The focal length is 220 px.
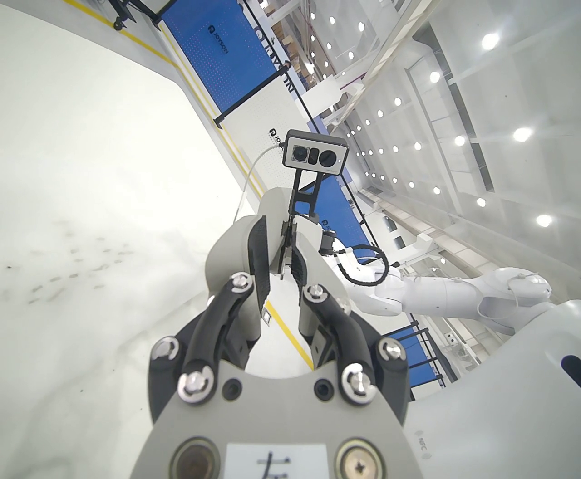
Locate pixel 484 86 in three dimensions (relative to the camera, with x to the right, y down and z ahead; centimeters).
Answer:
(336.4, -255.2, 325.2)

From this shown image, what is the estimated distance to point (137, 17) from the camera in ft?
6.671

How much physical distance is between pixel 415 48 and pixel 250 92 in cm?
379.0

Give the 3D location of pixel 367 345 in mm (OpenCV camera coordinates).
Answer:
(28, 35, 71)

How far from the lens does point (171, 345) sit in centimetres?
7.2

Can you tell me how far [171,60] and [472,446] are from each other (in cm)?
356.3

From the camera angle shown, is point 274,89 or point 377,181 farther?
point 377,181

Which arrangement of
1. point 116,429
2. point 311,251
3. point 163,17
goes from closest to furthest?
point 311,251 → point 116,429 → point 163,17

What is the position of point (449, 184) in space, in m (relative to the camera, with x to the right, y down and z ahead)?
(3.937, -1.315, 4.955)

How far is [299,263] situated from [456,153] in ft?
19.708

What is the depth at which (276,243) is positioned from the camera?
15.1 cm

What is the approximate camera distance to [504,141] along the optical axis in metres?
3.430

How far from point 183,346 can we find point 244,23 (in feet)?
11.337

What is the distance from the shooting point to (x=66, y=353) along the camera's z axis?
0.157 m

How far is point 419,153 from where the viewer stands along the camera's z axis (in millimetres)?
5300

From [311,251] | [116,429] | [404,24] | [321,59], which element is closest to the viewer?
[311,251]

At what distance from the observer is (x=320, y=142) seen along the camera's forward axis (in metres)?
0.219

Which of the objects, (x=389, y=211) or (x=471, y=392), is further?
(x=389, y=211)

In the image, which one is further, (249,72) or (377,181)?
(377,181)

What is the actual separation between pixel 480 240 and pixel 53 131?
21.620ft

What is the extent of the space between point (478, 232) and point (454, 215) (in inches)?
28.09

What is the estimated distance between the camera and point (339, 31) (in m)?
4.793

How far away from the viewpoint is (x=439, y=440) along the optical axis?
0.276m
